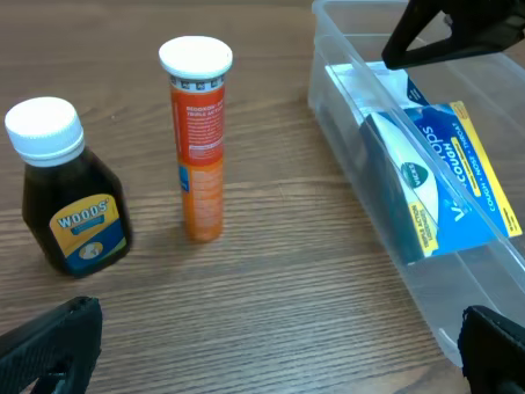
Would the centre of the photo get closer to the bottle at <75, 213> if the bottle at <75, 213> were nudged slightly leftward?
no
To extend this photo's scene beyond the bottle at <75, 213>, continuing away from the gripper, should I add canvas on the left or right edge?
left
